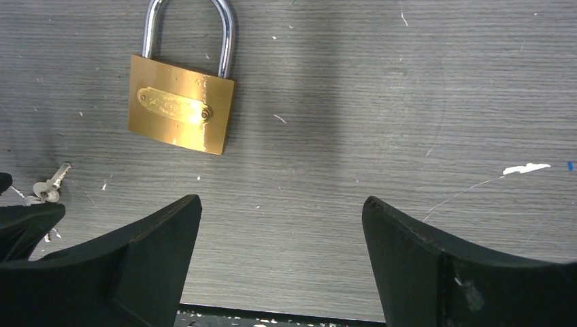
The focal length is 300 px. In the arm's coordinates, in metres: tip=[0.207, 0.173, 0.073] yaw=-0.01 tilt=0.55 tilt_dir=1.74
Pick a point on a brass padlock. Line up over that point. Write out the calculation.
Brass padlock: pixel (181, 98)
Spot straight below the gripper: (290, 163)
Gap right in the image ~ -0.066 m
Gap up in the image ~ 0.046 m
Image right, in the arm's axes = (cos(yaw), sin(yaw)) = (cos(-0.01), sin(-0.01)) = (1.000, -0.010)
Image up, in the arm's axes = (-sin(yaw), cos(yaw)) = (0.010, 1.000)
Move = gap right * image right + gap up * image up = -0.066 * (1.000, -0.010) + 0.046 * (0.010, 1.000) = (-0.066, 0.047) m
Target = tip + move = (0.207, 0.173) + (-0.066, 0.047) = (0.141, 0.220) m
Distance to move = sqrt((-0.066)**2 + 0.047**2) = 0.081 m
Lined up before the move (within 0.02 m)? 0.081 >= 0.02, so no
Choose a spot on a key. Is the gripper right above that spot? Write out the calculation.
Key: pixel (45, 190)
Spot straight below the gripper: (290, 163)
Gap right in the image ~ -0.197 m
Gap up in the image ~ -0.028 m
Image right, in the arm's axes = (cos(yaw), sin(yaw)) = (cos(-0.01), sin(-0.01)) = (1.000, -0.010)
Image up, in the arm's axes = (-sin(yaw), cos(yaw)) = (0.010, 1.000)
Move = gap right * image right + gap up * image up = -0.197 * (1.000, -0.010) + (-0.028) * (0.010, 1.000) = (-0.197, -0.026) m
Target = tip + move = (0.207, 0.173) + (-0.197, -0.026) = (0.010, 0.147) m
Distance to move = sqrt((-0.197)**2 + (-0.026)**2) = 0.199 m
Lined up (within 0.02 m)? 0.199 >= 0.02, so no
